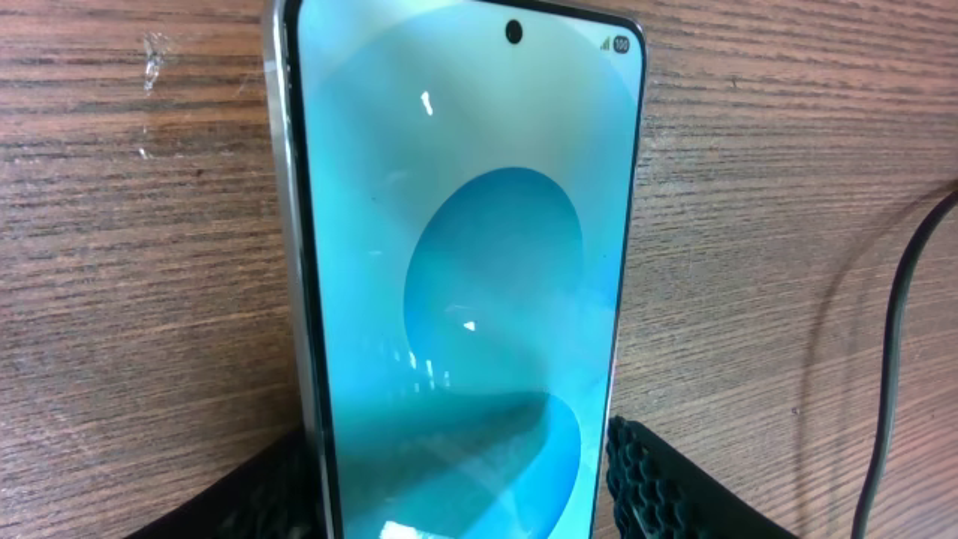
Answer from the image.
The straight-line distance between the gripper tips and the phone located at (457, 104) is 0.06m.
